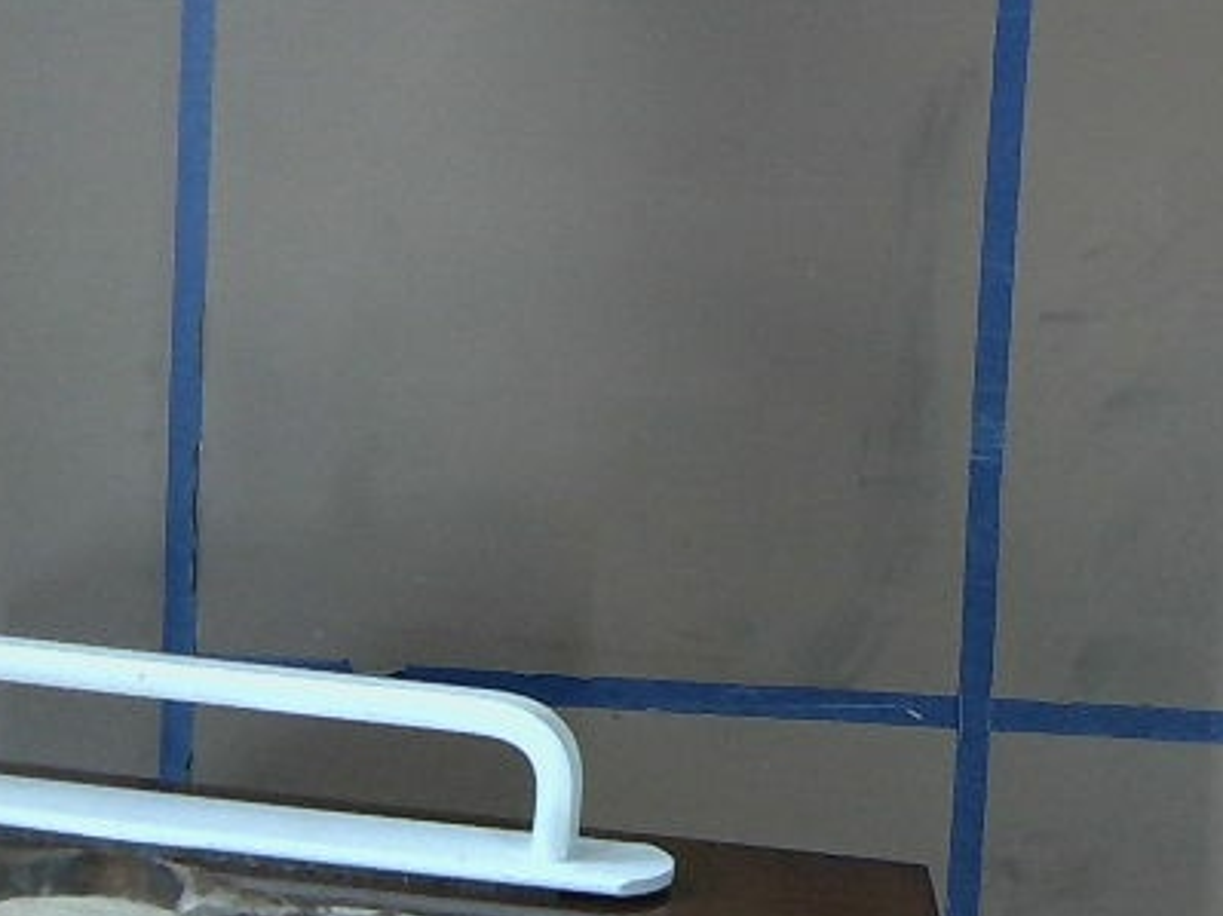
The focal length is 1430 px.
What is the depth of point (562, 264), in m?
0.426
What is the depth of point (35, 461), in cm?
43.7
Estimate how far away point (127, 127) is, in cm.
42.9
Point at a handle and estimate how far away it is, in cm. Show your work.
Position in the image: (553, 856)
Opposite edges: (233, 851), (254, 665)
Size in the image = sqrt((254 - 233)**2 + (851 - 665)**2) = 187 px
True size ~ 3.6 cm
Distance from the camera = focal length * true size / size in the image = 1430 * 3.6 / 187 = 27.5 cm
